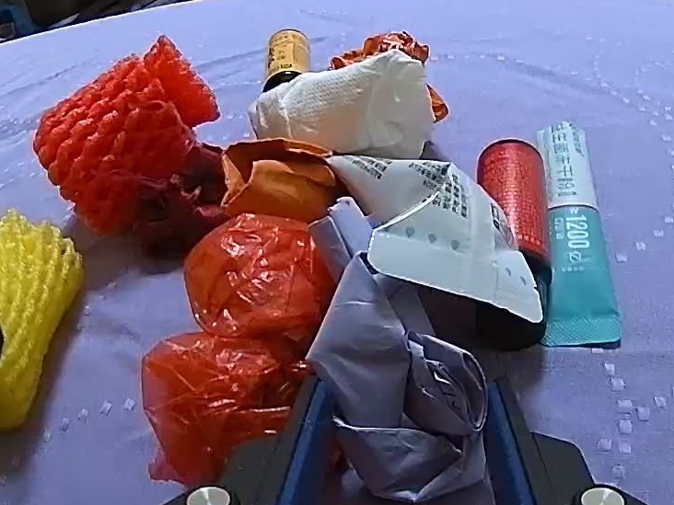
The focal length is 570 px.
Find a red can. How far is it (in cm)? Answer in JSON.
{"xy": [515, 196], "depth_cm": 17.2}
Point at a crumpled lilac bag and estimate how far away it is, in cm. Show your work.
Location: (409, 398)
Edge pixels: (334, 205), (444, 494)
Size in the image = sqrt((444 - 334)^2 + (494 - 205)^2) = 309 px
Real size ≈ 7.0 cm
Depth = focal length * real size / size in the image = 570 * 7.0 / 309 = 12.9 cm
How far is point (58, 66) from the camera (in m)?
0.36
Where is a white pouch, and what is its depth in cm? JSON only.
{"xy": [455, 242], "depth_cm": 12.6}
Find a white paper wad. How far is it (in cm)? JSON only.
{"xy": [354, 104], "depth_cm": 18.2}
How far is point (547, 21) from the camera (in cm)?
30.2
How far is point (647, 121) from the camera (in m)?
0.23
